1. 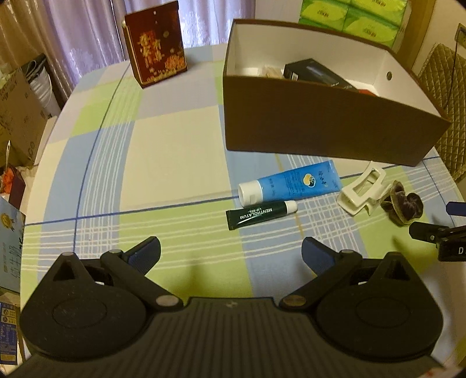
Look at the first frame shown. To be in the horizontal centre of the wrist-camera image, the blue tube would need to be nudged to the left.
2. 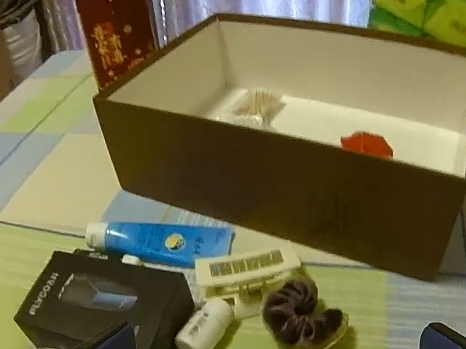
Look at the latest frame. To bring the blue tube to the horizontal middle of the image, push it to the right.
